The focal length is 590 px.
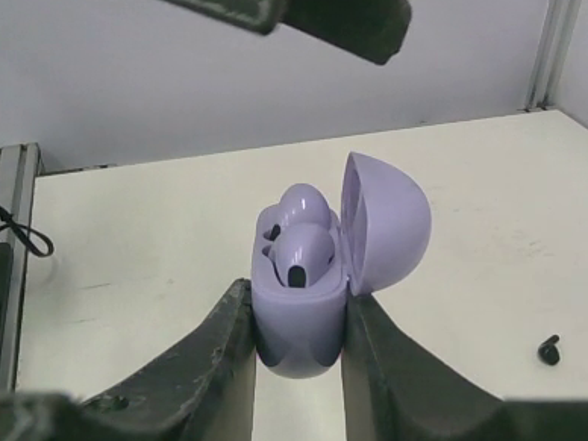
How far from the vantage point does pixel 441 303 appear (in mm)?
507

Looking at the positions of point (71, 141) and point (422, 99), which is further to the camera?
point (422, 99)

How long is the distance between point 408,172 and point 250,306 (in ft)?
1.916

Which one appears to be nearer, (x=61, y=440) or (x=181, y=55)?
(x=61, y=440)

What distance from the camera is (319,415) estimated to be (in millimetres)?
414

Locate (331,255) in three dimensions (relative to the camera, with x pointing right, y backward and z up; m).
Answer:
(0.008, -0.125, -0.007)

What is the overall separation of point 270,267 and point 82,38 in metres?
0.649

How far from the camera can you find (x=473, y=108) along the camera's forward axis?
89.8 centimetres

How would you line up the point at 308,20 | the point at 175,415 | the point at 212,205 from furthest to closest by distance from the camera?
the point at 212,205 > the point at 308,20 > the point at 175,415

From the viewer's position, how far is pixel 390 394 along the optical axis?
78 mm

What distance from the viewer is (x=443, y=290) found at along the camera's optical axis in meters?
0.521

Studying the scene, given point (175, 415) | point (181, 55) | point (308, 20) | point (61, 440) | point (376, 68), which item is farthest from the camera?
point (376, 68)

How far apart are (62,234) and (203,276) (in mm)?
160

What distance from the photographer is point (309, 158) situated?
712mm

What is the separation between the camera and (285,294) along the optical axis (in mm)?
117

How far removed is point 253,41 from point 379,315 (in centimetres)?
67.8

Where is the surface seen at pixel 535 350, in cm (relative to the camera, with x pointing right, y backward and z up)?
(19.3, -46.3, -10.4)

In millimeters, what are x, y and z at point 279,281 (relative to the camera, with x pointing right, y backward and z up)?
(-3, -123, -13)

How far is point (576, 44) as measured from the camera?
815 millimetres

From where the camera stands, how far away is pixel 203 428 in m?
0.068

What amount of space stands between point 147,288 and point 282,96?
1.237 feet

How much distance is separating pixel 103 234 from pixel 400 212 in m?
0.512

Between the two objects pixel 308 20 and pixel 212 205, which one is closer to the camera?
pixel 308 20
